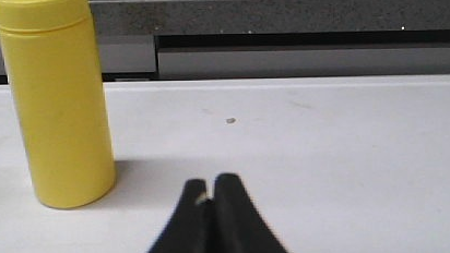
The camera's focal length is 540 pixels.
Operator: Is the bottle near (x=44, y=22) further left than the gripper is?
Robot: Yep
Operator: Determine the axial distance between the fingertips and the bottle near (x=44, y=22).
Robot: 9.1 inches
